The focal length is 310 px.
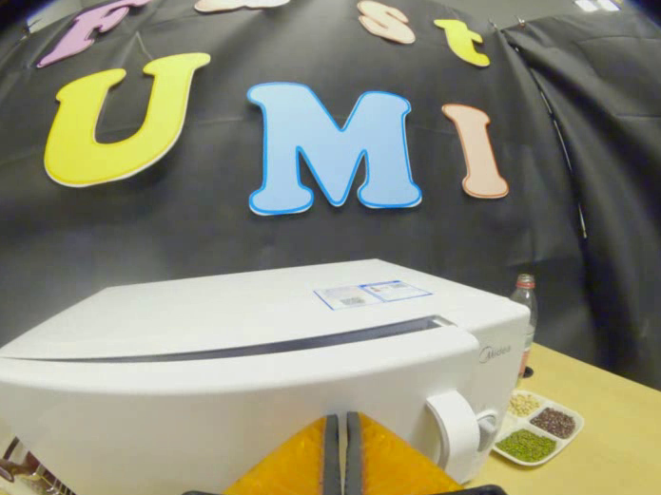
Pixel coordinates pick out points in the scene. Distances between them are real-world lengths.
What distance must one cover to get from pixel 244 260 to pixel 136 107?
41.0 centimetres

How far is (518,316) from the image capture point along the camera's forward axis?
7.48 inches

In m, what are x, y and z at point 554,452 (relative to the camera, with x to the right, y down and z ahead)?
(0.309, 0.304, 0.230)

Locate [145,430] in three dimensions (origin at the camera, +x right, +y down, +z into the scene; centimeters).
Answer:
(-9.8, 10.4, 10.7)

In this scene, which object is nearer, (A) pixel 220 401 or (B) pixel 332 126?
(A) pixel 220 401

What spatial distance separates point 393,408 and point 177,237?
45.7 cm

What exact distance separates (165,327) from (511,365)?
26.7cm

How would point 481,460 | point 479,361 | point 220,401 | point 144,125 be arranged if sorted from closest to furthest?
point 220,401 < point 479,361 < point 481,460 < point 144,125

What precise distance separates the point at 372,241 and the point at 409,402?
460 mm

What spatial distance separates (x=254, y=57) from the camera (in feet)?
1.71

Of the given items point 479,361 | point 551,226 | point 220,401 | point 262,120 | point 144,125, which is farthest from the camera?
point 551,226

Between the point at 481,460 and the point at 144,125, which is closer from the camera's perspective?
the point at 481,460

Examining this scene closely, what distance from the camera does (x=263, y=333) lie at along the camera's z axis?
174 mm

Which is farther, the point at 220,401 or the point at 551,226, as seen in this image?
the point at 551,226

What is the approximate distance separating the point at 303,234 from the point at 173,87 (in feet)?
1.40

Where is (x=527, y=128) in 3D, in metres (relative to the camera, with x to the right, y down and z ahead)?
(0.665, -0.489, 0.811)

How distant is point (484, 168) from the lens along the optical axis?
0.71m

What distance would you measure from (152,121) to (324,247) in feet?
1.41

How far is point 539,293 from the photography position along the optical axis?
2.350 feet

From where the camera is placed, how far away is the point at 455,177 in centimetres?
67.0

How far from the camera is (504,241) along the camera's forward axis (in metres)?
0.70

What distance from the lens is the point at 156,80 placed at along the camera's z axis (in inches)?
17.25

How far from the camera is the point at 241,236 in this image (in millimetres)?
509
